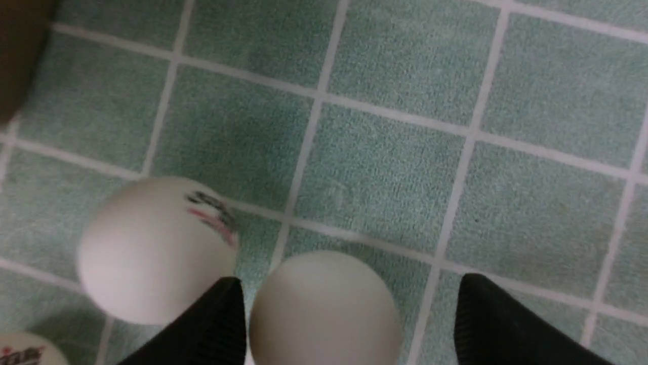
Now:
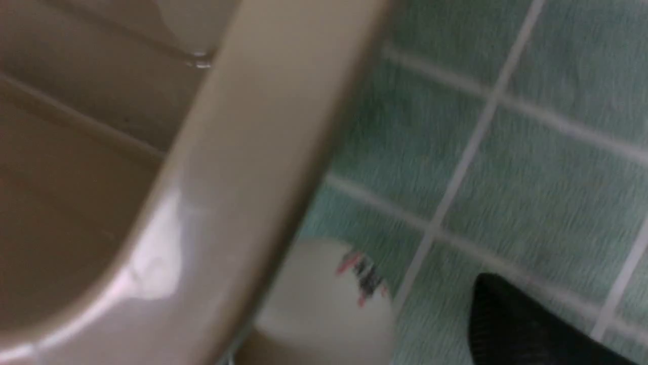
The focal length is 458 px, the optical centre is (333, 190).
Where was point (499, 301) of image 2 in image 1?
on the gripper
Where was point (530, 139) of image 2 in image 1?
out of view
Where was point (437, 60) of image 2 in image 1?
out of view
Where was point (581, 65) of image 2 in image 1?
out of view
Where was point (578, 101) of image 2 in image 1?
out of view
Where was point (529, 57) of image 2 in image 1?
out of view
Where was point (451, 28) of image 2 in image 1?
out of view
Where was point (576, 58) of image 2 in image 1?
out of view
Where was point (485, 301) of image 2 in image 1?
on the gripper
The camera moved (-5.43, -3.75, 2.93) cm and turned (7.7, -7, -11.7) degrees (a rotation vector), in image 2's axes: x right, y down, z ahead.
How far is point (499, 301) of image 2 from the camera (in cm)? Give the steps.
In image 1: it moves with the camera, so can't triangulate
Depth ≈ 9.9 cm
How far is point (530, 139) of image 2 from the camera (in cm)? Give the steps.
In image 1: out of view, so can't triangulate
Depth ≈ 12.4 cm
